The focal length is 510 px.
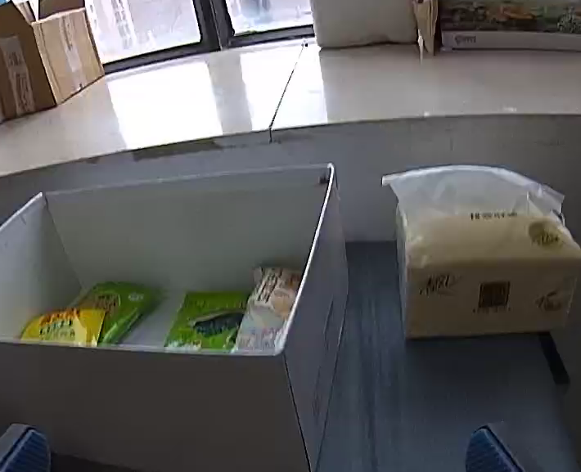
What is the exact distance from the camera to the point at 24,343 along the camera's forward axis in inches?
9.84

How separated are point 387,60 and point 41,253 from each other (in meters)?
0.503

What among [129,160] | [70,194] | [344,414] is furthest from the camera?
[129,160]

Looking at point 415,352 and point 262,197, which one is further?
point 262,197

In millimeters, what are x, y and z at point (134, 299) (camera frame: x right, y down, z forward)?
(-145, 58, 450)

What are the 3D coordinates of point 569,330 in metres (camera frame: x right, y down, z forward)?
(0.338, 0.106, 0.533)

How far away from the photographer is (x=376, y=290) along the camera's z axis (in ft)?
1.439

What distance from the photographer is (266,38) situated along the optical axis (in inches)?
37.24

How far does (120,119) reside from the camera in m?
0.605

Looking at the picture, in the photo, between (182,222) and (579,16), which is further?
(579,16)

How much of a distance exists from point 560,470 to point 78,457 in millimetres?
330

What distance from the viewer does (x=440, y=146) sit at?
44.7 centimetres

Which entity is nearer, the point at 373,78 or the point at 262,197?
the point at 262,197

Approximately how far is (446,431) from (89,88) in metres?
0.850

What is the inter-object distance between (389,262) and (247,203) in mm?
150

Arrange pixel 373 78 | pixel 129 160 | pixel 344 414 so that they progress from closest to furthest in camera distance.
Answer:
1. pixel 344 414
2. pixel 129 160
3. pixel 373 78

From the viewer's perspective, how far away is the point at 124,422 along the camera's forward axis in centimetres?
27.2

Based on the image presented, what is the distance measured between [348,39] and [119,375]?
66.8 centimetres

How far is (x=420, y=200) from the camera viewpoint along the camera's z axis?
0.367m

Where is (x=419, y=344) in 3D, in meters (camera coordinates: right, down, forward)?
(0.100, 0.082, 0.373)

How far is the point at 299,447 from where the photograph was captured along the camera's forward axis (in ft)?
0.831

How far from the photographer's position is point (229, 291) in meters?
0.446

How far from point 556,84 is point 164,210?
445 mm
